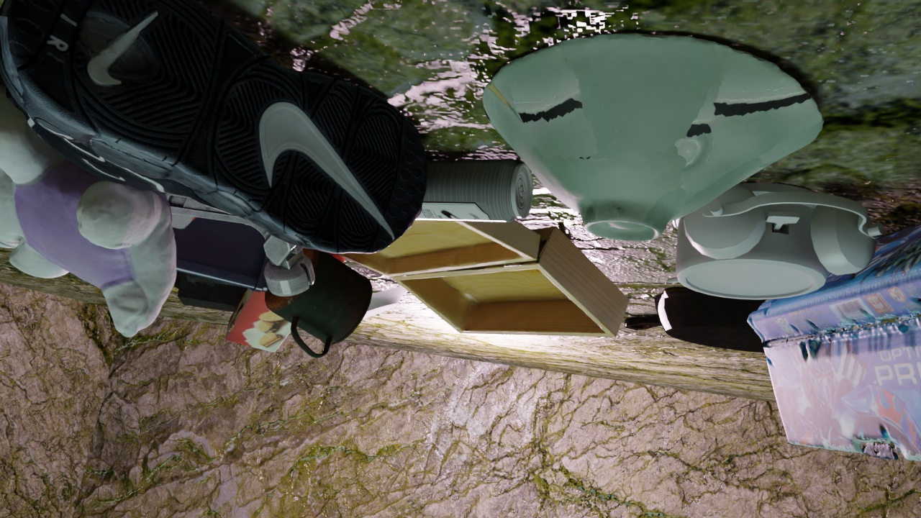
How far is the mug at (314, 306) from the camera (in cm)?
69.0
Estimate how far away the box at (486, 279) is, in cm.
67.1
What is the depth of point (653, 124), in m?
0.324
